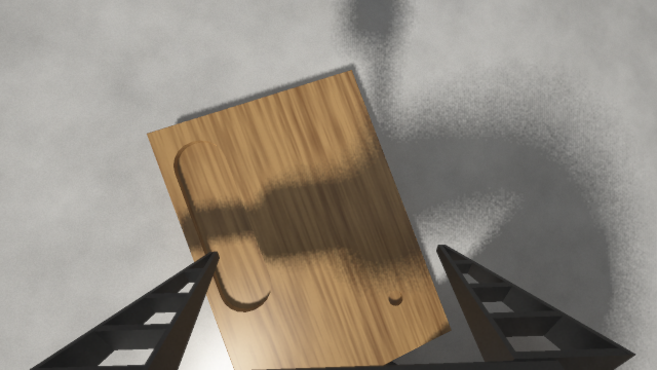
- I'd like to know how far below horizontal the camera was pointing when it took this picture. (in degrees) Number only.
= 82
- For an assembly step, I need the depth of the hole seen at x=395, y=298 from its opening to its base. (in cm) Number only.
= 0.3
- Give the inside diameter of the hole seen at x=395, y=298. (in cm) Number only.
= 0.9
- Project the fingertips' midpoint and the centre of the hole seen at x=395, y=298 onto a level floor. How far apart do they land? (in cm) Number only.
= 5.4
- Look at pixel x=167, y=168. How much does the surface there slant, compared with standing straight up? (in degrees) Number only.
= 89
